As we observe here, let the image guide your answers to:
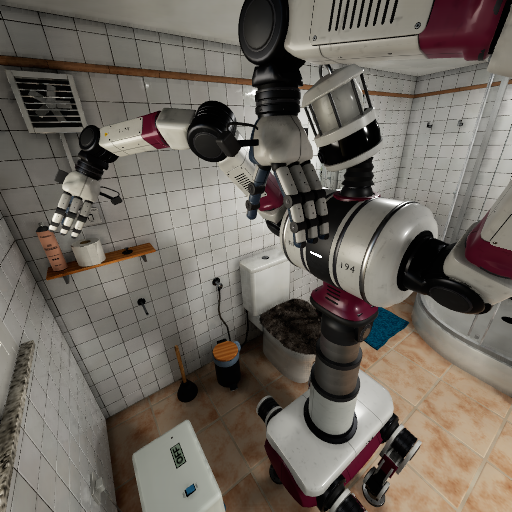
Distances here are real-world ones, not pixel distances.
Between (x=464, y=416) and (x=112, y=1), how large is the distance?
254.5 cm

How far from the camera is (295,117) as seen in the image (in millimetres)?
316

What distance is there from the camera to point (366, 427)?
897mm

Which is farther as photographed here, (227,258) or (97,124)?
(227,258)

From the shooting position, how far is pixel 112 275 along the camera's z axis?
1.267m

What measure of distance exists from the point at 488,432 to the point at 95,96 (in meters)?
2.564

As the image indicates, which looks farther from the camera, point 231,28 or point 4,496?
point 231,28

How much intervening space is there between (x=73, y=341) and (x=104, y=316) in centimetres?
18.2

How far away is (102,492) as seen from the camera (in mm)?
1020

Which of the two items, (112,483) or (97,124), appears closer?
(97,124)

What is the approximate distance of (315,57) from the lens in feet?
0.853

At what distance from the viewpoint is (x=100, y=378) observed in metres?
1.415

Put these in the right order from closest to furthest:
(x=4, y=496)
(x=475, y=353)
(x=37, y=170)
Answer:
(x=4, y=496)
(x=37, y=170)
(x=475, y=353)

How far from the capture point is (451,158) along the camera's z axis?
7.025 ft

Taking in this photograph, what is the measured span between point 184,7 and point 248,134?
0.630 meters

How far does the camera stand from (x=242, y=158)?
0.573 metres

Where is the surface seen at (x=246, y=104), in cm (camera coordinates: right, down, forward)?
(-5.3, -85.0, 137.4)

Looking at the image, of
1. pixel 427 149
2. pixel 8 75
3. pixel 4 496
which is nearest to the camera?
pixel 4 496

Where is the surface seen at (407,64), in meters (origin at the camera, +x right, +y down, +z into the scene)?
(1.092, -1.380, 1.765)

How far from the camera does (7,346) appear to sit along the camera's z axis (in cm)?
65.9

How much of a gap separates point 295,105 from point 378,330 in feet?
7.214

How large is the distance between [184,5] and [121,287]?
1.234 meters

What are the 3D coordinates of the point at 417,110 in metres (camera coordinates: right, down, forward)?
(1.481, -1.334, 2.245)
